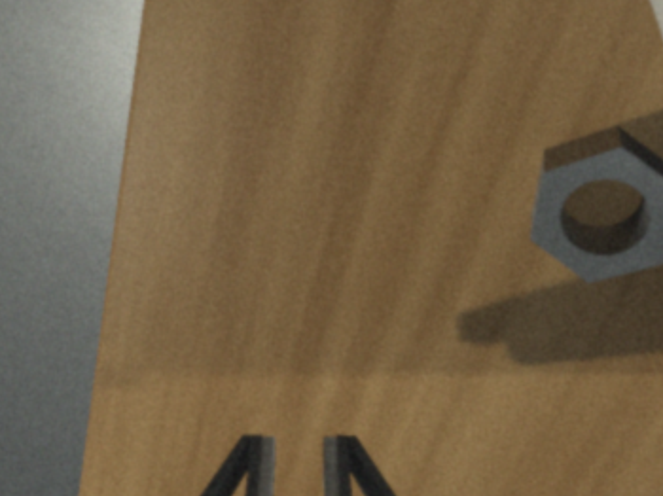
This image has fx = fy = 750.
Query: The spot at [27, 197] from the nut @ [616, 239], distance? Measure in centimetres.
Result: 96.8 centimetres
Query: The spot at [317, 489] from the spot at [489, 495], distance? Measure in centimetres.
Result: 3.7 centimetres
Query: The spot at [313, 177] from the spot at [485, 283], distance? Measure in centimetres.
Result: 3.5 centimetres
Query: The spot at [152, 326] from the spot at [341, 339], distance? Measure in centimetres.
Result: 4.1 centimetres
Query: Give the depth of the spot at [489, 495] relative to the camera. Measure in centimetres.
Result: 15.4 centimetres
